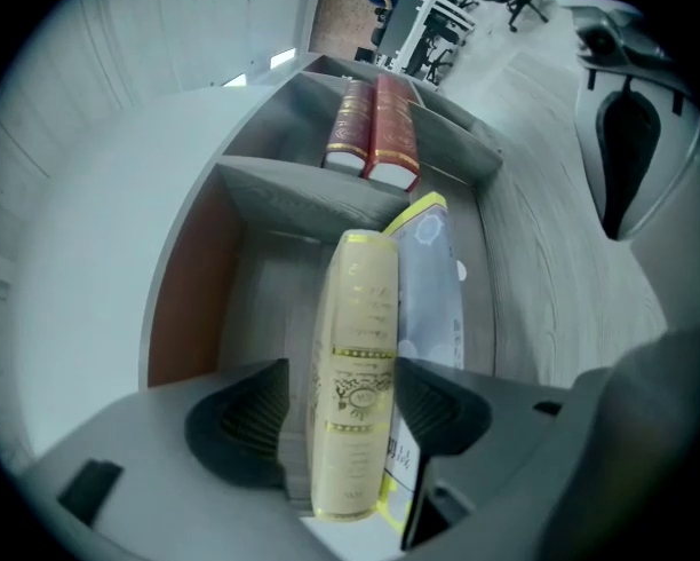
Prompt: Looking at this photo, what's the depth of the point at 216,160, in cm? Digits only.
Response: 12.1

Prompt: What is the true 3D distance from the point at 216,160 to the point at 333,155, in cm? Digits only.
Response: 11.6

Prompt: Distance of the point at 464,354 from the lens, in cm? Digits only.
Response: 30.8

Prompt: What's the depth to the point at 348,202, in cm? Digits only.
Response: 17.8

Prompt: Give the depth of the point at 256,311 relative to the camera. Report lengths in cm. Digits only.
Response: 22.5

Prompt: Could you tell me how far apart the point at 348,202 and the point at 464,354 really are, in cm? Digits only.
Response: 36.5

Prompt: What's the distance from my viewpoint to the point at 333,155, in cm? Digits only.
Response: 14.3

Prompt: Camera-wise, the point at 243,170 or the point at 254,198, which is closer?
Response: point at 243,170

